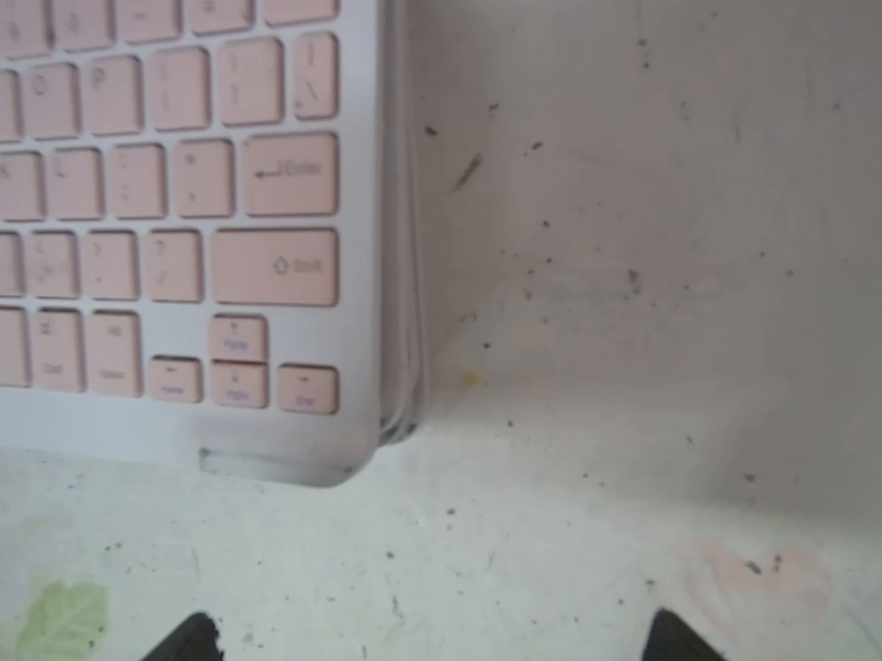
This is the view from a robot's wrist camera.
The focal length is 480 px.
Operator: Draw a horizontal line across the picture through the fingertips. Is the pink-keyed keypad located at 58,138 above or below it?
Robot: above
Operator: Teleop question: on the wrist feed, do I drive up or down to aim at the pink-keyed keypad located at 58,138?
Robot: up
